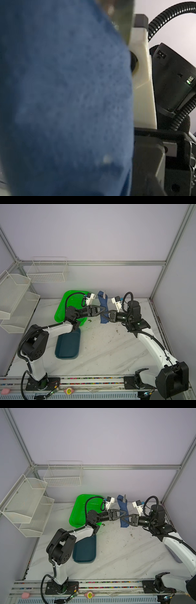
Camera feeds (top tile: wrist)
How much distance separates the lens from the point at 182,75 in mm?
212

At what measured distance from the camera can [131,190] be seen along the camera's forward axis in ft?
0.396

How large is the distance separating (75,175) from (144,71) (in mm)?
81

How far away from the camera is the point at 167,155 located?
16.2 centimetres

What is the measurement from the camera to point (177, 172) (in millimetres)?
160

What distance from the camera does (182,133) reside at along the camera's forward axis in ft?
0.532

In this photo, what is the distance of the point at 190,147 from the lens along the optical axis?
160 mm

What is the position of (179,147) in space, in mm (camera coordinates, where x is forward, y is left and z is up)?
(160, -63, -35)

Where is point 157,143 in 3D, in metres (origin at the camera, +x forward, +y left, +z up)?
(0.147, -0.042, -0.029)

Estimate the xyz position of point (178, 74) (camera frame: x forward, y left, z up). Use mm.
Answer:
(212, -85, 23)

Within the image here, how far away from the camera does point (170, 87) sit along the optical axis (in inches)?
8.46

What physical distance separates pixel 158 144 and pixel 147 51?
0.060 metres

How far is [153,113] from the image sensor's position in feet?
0.524

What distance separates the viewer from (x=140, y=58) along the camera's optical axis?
12.6cm
